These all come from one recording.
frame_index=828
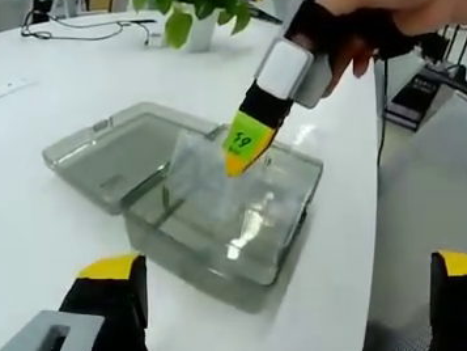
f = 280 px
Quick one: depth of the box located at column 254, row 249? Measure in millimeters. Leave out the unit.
229
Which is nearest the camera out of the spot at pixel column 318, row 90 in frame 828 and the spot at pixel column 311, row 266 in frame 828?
spot at pixel column 318, row 90 in frame 828
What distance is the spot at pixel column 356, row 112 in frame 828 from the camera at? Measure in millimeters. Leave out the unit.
552
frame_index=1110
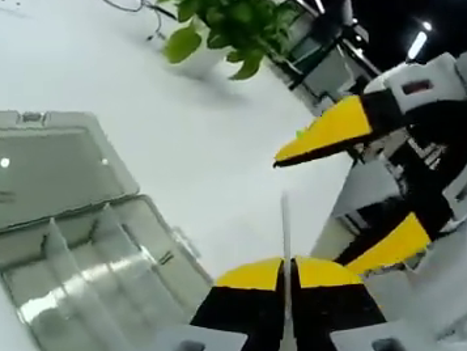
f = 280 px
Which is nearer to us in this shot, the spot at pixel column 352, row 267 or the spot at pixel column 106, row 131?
spot at pixel column 352, row 267
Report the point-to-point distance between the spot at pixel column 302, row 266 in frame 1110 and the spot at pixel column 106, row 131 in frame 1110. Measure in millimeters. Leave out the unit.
319
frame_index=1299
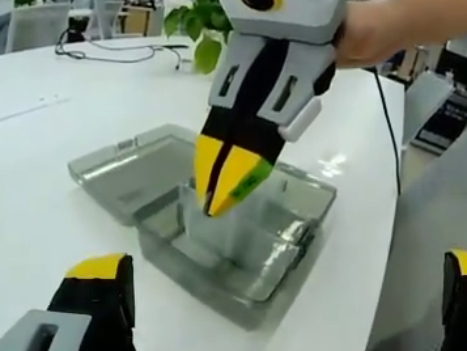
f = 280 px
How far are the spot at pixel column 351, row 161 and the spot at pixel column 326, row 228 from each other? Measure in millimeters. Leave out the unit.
189
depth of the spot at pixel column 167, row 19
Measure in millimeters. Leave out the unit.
612
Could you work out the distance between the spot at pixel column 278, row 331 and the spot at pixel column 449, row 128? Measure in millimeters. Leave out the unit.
3106
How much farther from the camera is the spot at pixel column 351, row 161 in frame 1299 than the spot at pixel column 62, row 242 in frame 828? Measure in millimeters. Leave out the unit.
237
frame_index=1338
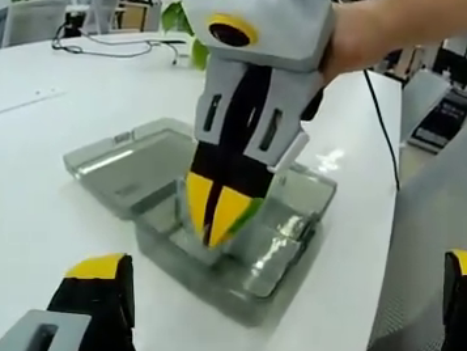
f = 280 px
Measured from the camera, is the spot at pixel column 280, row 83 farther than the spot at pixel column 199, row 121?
no
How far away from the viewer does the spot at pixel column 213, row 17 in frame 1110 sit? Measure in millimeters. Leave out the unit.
538
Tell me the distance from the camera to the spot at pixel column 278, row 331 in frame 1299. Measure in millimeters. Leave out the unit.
182
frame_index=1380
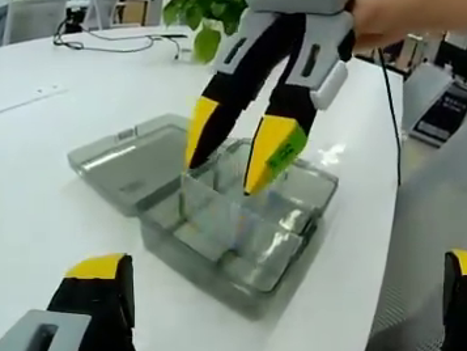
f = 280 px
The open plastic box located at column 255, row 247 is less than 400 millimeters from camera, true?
yes
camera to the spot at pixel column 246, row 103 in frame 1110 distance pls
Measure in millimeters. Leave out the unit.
863
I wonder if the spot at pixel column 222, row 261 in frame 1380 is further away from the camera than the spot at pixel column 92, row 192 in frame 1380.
no
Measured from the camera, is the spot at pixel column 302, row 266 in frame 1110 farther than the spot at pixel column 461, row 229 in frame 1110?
no
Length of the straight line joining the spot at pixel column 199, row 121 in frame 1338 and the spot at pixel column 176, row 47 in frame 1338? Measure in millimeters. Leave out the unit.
881
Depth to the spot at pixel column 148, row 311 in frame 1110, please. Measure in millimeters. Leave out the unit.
220
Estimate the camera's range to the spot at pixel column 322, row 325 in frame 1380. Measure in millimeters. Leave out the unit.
183
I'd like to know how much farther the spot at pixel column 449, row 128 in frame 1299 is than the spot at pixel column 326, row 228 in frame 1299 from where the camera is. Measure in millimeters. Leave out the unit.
1963
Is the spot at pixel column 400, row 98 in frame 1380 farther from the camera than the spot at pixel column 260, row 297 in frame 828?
yes
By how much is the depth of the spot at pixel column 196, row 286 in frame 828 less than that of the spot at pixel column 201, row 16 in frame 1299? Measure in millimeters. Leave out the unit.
423
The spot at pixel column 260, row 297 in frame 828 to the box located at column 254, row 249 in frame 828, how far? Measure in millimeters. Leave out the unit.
46
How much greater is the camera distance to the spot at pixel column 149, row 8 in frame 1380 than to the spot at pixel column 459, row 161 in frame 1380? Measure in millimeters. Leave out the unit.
3653
